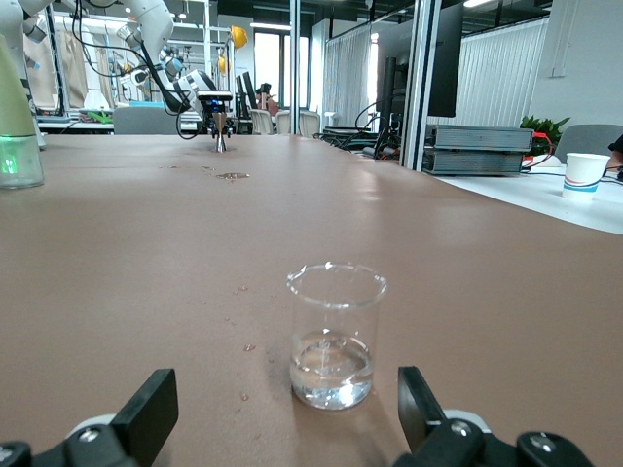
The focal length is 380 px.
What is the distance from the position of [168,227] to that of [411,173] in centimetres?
59.5

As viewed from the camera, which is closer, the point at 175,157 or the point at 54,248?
the point at 54,248

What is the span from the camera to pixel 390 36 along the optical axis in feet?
4.674

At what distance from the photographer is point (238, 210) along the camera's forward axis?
53.8 centimetres

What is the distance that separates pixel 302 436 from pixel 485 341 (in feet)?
0.469

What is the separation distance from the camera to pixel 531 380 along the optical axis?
0.703 feet

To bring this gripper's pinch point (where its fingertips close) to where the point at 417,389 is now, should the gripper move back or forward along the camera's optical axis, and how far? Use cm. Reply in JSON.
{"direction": "back", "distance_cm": 3.6}

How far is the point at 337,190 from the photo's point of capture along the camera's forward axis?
689 millimetres

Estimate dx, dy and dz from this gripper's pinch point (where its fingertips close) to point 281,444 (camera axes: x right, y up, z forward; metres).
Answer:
(-0.004, -0.035, 0.006)

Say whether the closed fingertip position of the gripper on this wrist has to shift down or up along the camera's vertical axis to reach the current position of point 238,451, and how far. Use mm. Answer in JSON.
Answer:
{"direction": "down", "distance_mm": 36}

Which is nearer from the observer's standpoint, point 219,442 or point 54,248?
point 219,442

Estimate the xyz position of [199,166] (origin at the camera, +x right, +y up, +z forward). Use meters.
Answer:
(-0.273, 0.163, 0.897)

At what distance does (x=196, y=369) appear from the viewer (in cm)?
21.6

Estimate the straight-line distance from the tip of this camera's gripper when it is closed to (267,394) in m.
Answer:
0.046

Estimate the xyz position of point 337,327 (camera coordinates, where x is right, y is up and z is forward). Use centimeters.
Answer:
(1.2, -4.7, 19.0)

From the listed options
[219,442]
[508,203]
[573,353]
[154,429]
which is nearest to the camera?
[154,429]

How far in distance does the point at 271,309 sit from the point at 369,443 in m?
0.129

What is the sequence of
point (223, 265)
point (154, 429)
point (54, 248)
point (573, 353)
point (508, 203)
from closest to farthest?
point (154, 429) < point (573, 353) < point (223, 265) < point (54, 248) < point (508, 203)

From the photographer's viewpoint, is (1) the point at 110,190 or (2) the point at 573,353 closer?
(2) the point at 573,353

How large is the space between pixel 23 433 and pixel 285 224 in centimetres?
34.4

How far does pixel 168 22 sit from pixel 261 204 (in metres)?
0.908

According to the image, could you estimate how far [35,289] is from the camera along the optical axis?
0.298m

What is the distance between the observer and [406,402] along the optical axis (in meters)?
0.135

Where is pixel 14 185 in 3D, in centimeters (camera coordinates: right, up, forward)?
(-49.5, 8.2, 61.7)

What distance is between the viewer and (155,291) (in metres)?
0.301

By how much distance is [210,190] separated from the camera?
2.159ft

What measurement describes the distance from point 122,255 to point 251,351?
0.209 metres
